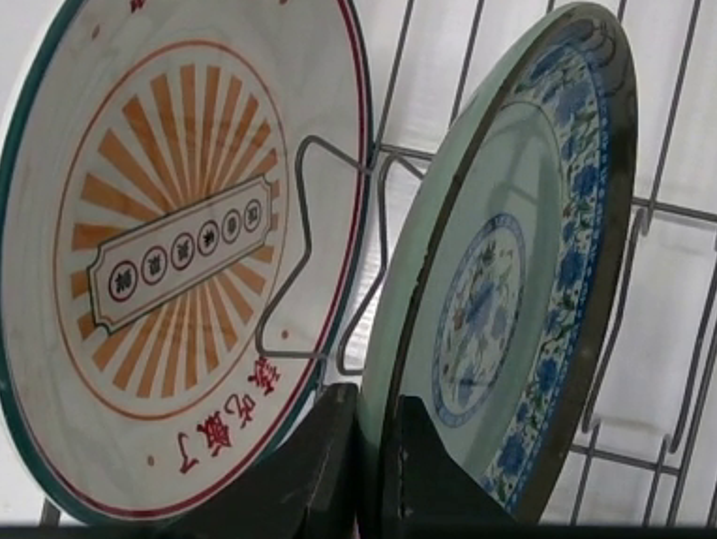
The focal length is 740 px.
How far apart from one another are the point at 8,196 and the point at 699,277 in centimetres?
28.3

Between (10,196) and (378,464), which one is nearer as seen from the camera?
(378,464)

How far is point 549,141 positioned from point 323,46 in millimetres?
123

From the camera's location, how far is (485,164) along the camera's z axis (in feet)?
0.530

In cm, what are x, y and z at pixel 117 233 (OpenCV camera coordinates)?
(-6.8, -1.0, 21.6)

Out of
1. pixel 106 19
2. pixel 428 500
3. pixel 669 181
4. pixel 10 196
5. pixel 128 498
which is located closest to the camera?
pixel 428 500

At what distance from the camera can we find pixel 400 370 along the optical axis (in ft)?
0.373

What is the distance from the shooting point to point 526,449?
0.217 metres

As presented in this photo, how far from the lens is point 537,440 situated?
0.220 m

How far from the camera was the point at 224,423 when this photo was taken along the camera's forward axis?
27.8 centimetres

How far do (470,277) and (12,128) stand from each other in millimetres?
102

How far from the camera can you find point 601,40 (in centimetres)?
16.8

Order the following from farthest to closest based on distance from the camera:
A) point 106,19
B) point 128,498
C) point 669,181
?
point 669,181, point 128,498, point 106,19

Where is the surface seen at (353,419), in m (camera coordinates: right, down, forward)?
(-0.001, 0.025, 0.123)

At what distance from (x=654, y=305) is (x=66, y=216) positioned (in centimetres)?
24.9

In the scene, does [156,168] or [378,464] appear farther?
[156,168]

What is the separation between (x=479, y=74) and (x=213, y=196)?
0.151 meters

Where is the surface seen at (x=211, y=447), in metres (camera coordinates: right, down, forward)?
(-0.053, 0.065, 0.268)

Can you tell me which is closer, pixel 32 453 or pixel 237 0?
pixel 32 453

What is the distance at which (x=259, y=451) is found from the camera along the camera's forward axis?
28.6cm

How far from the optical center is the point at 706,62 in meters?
0.332

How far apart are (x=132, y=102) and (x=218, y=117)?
41mm

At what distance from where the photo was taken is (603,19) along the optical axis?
0.527 ft
